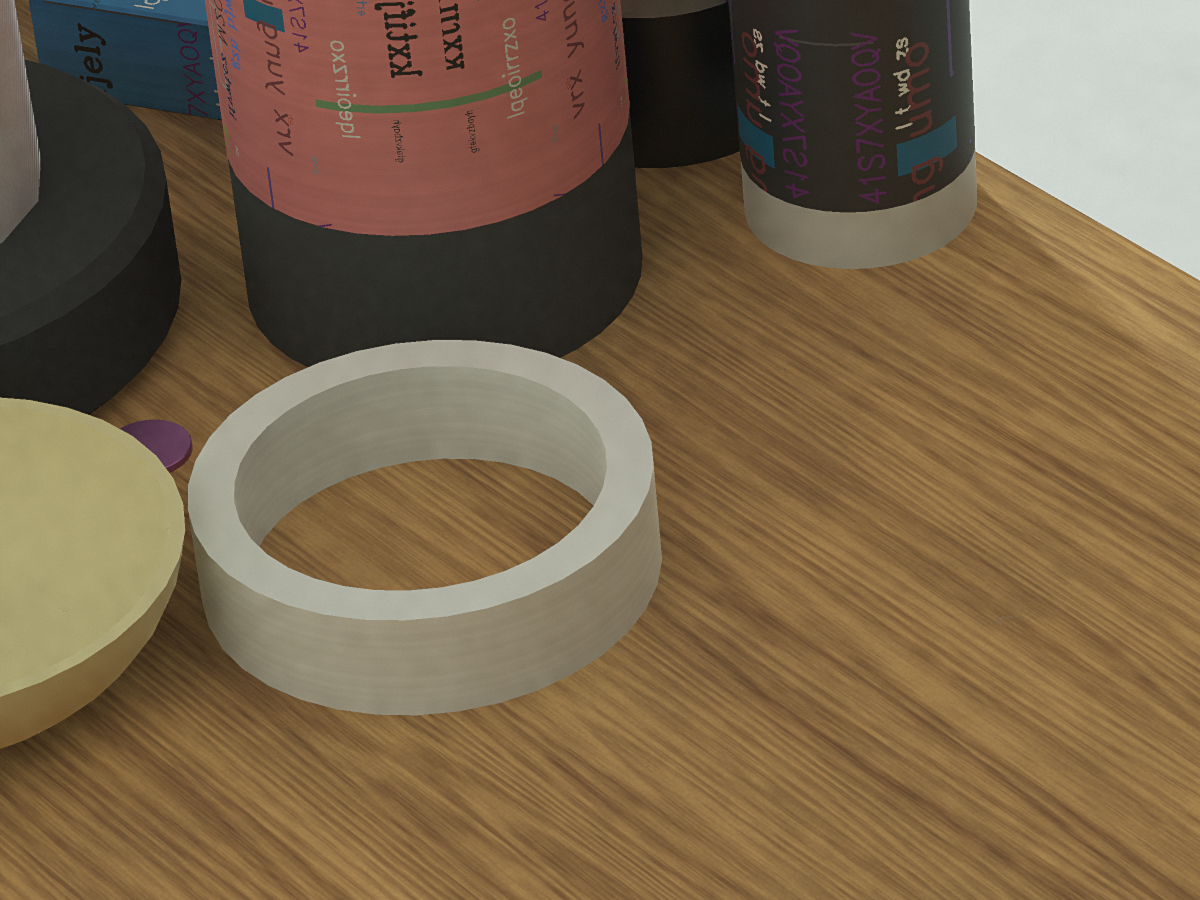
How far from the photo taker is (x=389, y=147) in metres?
1.111

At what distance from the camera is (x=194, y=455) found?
1135mm

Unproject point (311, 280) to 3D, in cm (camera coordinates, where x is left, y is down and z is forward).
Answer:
(6.2, -3.6, 114.1)

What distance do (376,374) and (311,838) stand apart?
0.402 ft

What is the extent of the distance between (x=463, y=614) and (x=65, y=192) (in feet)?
0.552

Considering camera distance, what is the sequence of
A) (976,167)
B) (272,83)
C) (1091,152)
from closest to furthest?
1. (272,83)
2. (976,167)
3. (1091,152)

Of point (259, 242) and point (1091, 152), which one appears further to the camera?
point (1091, 152)

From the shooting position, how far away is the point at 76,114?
1.182m

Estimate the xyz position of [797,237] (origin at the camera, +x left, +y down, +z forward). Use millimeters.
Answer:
(-43, -47, 1172)

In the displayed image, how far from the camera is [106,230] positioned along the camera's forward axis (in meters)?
1.144

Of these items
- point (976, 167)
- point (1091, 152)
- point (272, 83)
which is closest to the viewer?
point (272, 83)

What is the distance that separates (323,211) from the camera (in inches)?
44.34

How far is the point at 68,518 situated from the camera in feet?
3.599

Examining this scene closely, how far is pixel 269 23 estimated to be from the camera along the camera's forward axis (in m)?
1.104

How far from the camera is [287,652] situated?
3.475 ft

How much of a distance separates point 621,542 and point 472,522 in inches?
2.19

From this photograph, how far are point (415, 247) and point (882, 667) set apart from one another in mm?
144

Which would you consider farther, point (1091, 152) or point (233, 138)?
point (1091, 152)

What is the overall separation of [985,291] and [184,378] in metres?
0.175

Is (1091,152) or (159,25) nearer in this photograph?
(159,25)

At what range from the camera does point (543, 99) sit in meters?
1.115

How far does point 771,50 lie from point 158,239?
139 millimetres

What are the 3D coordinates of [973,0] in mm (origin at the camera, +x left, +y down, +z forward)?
(-185, -222, 2642)
